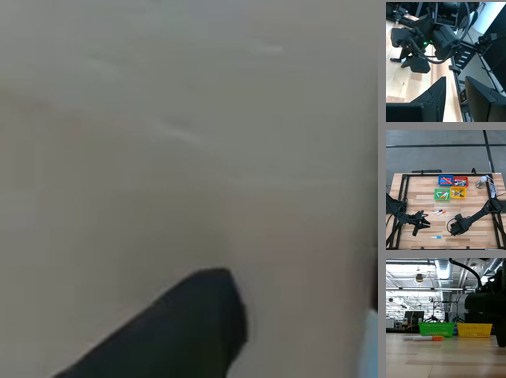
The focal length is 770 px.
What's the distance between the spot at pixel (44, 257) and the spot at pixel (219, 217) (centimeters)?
2.2 cm
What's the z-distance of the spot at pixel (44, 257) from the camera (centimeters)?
9.5 cm
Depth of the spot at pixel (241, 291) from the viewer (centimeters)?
9.6 cm
